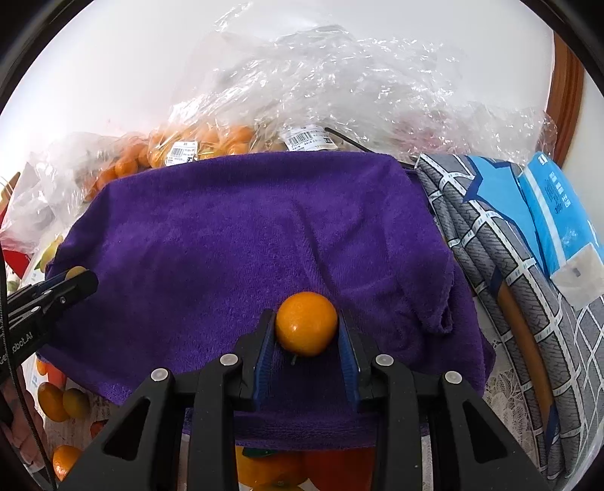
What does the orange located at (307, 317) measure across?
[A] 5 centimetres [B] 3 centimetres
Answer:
B
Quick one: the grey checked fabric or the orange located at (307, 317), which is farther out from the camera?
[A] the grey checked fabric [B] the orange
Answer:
A
